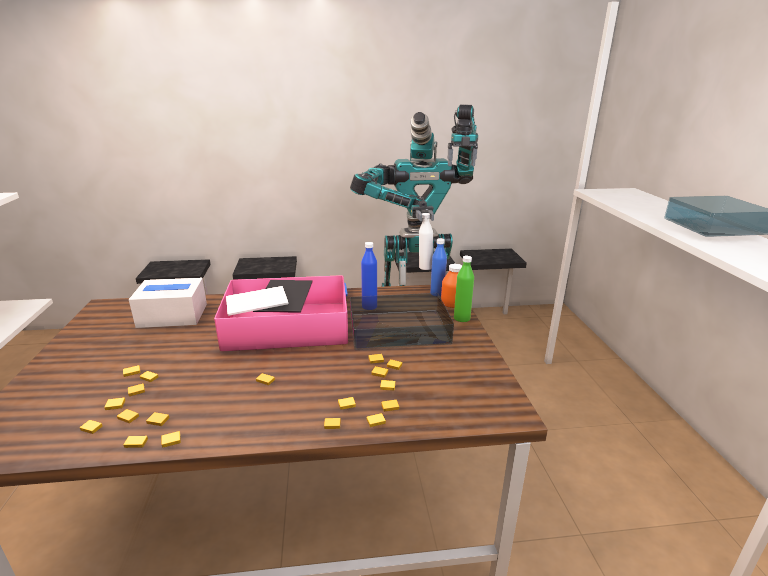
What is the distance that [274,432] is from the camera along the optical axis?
137.0 cm

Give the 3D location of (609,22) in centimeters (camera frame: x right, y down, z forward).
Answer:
(105.9, -124.7, 221.6)

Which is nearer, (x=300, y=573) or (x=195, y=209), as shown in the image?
(x=300, y=573)

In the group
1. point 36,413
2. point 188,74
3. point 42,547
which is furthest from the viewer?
point 188,74

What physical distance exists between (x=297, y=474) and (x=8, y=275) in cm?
254.1

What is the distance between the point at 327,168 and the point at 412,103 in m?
0.691

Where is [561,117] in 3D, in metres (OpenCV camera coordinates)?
(1.200, -1.152, 3.187)

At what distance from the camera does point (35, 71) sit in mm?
2715

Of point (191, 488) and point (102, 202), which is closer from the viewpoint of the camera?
point (191, 488)

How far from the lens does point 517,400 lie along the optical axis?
151.0 cm

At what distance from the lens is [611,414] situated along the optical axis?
2586 mm

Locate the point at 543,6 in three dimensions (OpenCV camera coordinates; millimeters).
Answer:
(978, -1725, 2891)

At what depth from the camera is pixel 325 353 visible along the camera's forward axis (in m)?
1.751

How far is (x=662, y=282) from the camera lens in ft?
8.767

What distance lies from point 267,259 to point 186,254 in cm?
55.5

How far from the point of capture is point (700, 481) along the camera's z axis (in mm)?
2168

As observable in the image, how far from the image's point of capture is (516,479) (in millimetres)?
1458

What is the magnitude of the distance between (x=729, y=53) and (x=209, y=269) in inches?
125.97

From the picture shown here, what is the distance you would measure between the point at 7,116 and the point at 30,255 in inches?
34.79

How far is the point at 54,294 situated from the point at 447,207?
9.229ft

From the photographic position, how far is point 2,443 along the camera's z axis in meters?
1.322

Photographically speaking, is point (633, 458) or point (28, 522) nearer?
point (28, 522)

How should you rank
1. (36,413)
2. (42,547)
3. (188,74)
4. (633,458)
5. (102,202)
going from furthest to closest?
(102,202) > (188,74) > (633,458) > (42,547) > (36,413)
